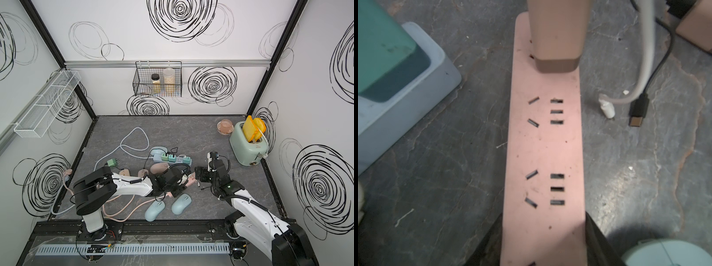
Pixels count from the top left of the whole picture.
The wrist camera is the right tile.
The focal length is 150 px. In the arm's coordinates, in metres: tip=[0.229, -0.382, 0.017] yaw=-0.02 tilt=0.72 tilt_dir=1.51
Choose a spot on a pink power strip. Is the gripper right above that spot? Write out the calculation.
Pink power strip: pixel (543, 142)
Spot straight below the gripper: (542, 218)
Offset right in the picture ~ 0.000 m
Offset up in the picture ~ 0.042 m
Picture right, in the arm's axes = (cos(yaw), sin(yaw)) = (cos(-0.02), sin(-0.02)) = (1.000, -0.020)
Picture up, in the arm's axes = (-sin(yaw), cos(yaw)) = (0.020, 1.000)
Move = offset right * picture right + offset up * picture up = 0.000 * (1.000, -0.020) + 0.042 * (0.020, 1.000) = (0.001, 0.042) m
Target = tip + move = (0.229, -0.382) + (0.001, 0.042) = (0.230, -0.340) m
Distance to move = sqrt(0.001**2 + 0.042**2) = 0.042 m
Lined up (within 0.02 m)? 0.042 >= 0.02, so no
